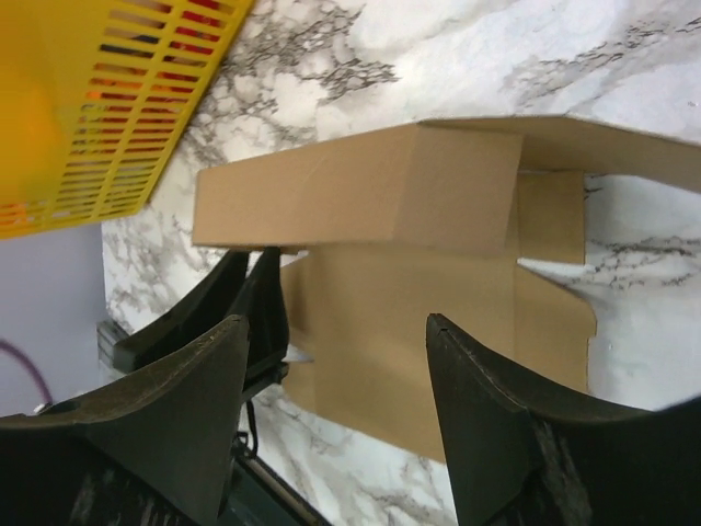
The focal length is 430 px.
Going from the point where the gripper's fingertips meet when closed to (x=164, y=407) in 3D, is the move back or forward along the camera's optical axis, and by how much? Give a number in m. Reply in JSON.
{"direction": "back", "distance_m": 0.066}

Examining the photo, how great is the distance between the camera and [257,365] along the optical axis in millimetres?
305

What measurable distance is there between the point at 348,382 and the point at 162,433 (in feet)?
0.894

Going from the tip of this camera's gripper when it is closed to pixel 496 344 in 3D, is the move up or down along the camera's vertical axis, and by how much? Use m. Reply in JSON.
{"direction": "down", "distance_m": 0.028}

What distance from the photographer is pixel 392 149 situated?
175 mm

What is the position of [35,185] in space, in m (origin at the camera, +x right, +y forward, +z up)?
(-0.301, 0.402, 0.075)

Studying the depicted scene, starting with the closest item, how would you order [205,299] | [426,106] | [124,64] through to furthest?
[426,106], [205,299], [124,64]

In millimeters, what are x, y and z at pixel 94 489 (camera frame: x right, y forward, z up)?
(-38, 62, -33)

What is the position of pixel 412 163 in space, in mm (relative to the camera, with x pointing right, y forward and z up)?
(23, 170, 40)

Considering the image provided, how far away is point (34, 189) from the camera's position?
40.7 centimetres

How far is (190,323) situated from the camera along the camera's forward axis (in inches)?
11.57

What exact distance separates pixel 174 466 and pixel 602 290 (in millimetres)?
207

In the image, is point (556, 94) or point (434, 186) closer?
point (434, 186)

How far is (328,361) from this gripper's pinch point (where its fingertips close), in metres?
0.218

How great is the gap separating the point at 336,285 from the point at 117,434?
27.4 cm

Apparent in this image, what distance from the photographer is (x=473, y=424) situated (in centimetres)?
9.0

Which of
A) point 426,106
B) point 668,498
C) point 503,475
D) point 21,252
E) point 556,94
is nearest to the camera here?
point 668,498

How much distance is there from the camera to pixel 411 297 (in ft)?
0.960

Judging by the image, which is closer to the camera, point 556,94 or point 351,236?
point 351,236

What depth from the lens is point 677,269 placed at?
0.191 metres

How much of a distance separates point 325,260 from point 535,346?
0.169 metres

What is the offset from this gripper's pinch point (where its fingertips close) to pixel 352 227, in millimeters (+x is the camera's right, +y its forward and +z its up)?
(5, 39, 36)

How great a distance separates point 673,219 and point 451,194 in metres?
0.106

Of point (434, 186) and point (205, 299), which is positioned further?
point (205, 299)

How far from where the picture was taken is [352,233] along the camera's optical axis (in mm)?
187

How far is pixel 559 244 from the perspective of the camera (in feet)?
0.734

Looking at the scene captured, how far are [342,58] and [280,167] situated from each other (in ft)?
0.417
